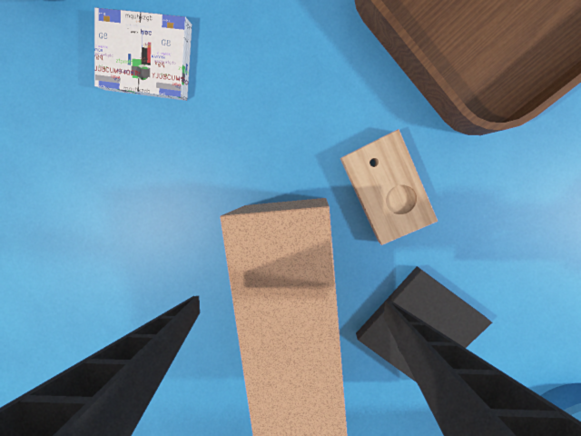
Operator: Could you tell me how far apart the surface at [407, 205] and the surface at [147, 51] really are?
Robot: ~9 in
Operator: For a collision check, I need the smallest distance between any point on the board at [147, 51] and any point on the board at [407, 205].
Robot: ~5 in
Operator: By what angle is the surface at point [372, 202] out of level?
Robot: ~0 deg
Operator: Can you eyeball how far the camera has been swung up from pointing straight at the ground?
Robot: ~12 deg
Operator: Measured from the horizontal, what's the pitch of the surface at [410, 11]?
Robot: ~0 deg
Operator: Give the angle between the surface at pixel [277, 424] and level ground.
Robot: ~0 deg
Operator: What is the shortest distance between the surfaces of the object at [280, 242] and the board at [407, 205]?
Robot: ~1 in
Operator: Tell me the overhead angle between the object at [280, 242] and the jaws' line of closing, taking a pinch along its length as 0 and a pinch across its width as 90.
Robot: ~83 deg
